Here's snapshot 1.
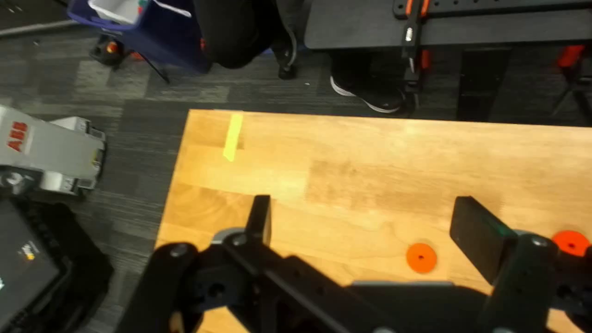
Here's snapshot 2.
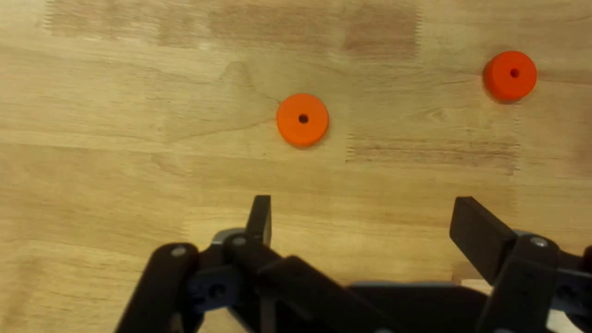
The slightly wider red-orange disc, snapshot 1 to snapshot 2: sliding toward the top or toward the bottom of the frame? toward the top
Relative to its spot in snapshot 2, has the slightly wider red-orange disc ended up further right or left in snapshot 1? right
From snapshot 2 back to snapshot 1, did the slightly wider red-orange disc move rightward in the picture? yes
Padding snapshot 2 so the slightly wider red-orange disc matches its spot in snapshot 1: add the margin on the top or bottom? top
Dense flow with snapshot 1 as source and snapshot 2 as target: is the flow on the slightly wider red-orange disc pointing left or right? left
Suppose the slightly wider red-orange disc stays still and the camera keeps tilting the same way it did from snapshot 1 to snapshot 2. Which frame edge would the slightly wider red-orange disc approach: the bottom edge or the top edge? the top edge
